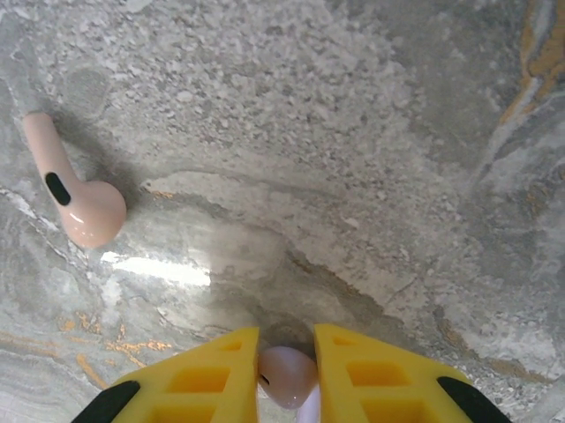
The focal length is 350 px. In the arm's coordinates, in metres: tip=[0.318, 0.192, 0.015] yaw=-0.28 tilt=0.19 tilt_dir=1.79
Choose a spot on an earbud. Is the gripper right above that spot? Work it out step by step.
Earbud: at (91, 207)
Where the gripper would land: (287, 342)
Gap right in the image ~ -0.042 m
Gap up in the image ~ 0.040 m
Image right, in the arm's axes = (cos(yaw), sin(yaw)) = (cos(-0.28), sin(-0.28)) = (0.961, -0.276)
Image up, in the arm's axes = (-sin(yaw), cos(yaw)) = (0.276, 0.961)
Move = gap right * image right + gap up * image up = -0.042 * (0.961, -0.276) + 0.040 * (0.276, 0.961) = (-0.029, 0.050) m
New position = tip + move = (0.318, 0.192) + (-0.029, 0.050) = (0.289, 0.242) m
Distance to move = sqrt((-0.029)**2 + 0.050**2) = 0.058 m
Lined up (within 0.02 m)? 0.058 >= 0.02, so no
